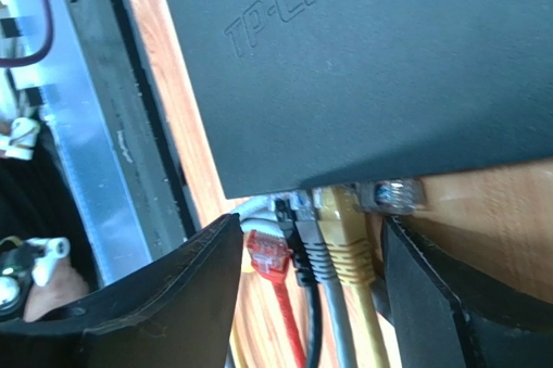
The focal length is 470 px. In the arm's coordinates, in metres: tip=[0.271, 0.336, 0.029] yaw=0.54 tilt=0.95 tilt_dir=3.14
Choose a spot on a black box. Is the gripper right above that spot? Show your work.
Black box: pixel (415, 45)
Going straight down, the gripper lands at: (318, 226)
Offset right in the picture ≈ 0.039 m
Offset up in the picture ≈ 0.063 m
Picture right, in the arm's axes = (cos(yaw), sin(yaw)) = (cos(0.54), sin(0.54)) = (0.858, 0.514)
Picture up, in the arm's axes = (-sin(yaw), cos(yaw)) = (-0.514, 0.858)
Move = offset right · picture right + offset up · picture up = 0.039 · (0.858, 0.514) + 0.063 · (-0.514, 0.858) = (0.001, 0.074) m
Target = tip + move = (0.271, 0.336) + (0.001, 0.074) = (0.272, 0.410) m
Distance to move = √(0.001² + 0.074²) = 0.074 m
Lined up (within 0.02 m)? 0.074 ≥ 0.02, so no
